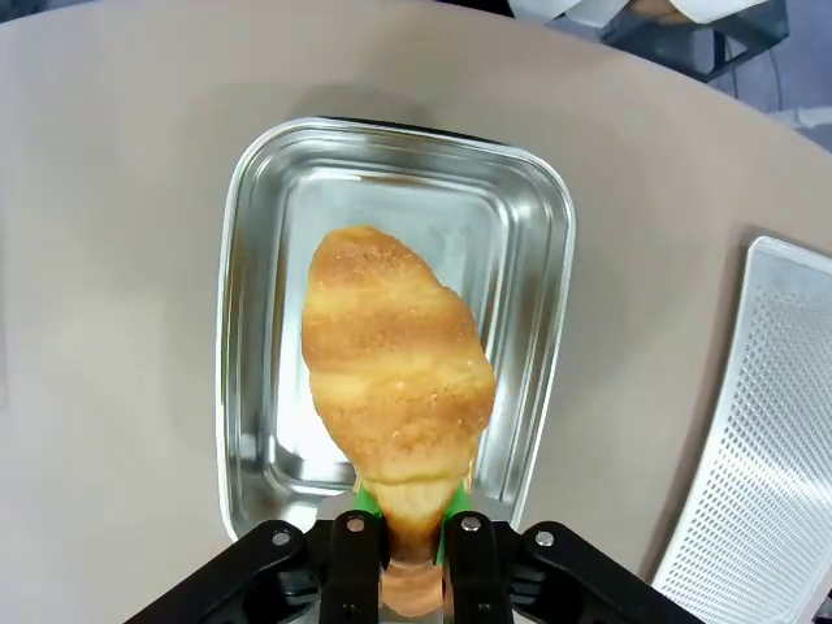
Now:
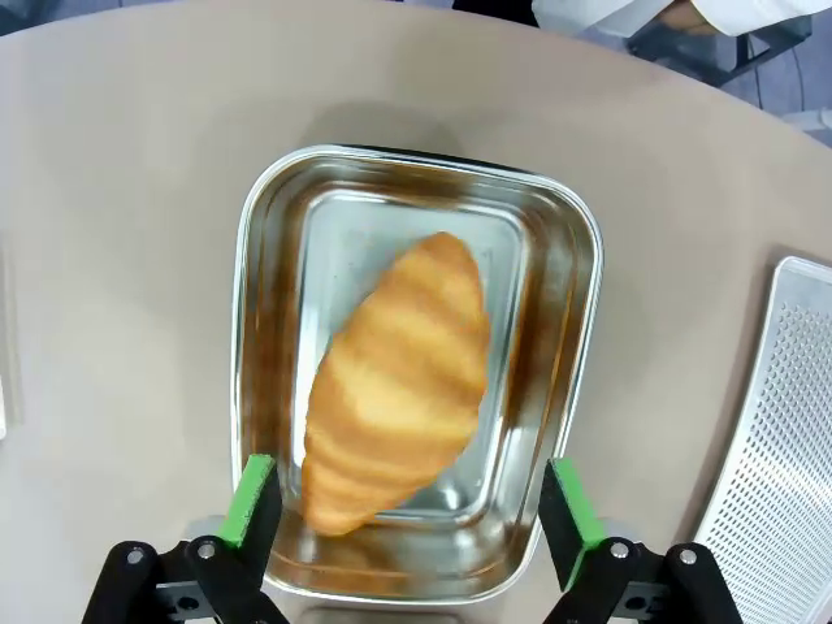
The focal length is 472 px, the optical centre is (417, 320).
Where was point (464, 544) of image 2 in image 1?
hidden
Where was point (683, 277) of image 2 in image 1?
[657, 257]
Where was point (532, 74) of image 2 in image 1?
[507, 60]
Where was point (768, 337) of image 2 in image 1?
[744, 317]
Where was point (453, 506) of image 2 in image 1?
hidden
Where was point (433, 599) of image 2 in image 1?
hidden
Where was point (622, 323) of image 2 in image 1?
[598, 301]
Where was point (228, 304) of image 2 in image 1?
[210, 283]
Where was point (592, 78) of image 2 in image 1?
[565, 64]
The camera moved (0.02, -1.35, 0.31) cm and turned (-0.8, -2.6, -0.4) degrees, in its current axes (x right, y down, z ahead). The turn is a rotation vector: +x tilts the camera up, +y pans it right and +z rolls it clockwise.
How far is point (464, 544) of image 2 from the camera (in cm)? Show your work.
Same point in image 1: hidden, so can't triangulate
Estimated depth ≈ 21.8 cm
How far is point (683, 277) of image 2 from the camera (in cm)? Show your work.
Same point in image 1: (657, 257)
Lens distortion: too large to triangulate
Estimated depth ≈ 21.8 cm
